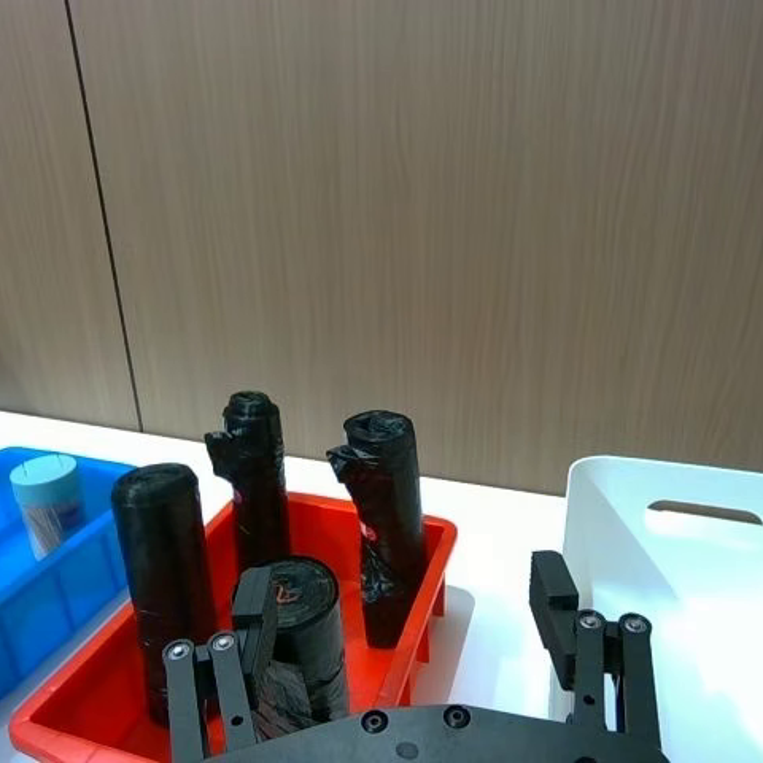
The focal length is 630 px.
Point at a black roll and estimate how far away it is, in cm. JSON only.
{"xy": [156, 499], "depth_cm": 32.3}
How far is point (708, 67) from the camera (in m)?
0.462
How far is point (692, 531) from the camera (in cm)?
45.1
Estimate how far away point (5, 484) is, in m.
0.558
